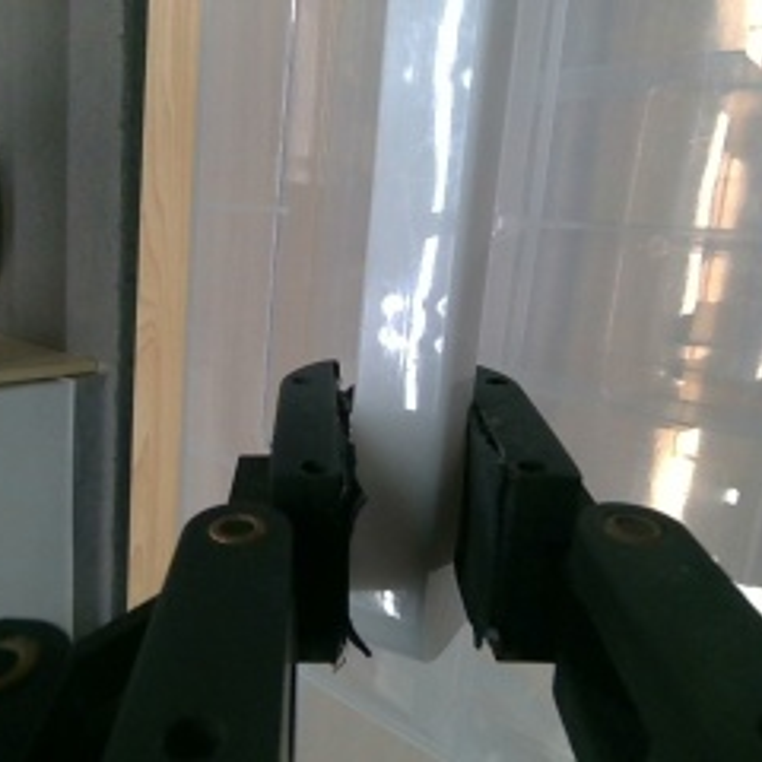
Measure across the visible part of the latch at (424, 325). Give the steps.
Actual span ≈ 1.6 cm
Opposite edges: (361, 319), (478, 331)
Span in the image = √((478 − 361)² + (331 − 319)²) = 118 px
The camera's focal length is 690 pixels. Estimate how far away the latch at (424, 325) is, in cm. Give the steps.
Depth = focal length × actual span / span in the image = 690 × 1.6 / 118 = 9.4 cm
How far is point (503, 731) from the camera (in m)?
0.338
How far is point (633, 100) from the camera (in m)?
0.270
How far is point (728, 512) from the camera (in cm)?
26.4
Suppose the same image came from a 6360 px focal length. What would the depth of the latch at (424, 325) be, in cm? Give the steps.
Depth = focal length × actual span / span in the image = 6360 × 1.6 / 118 = 86.2 cm
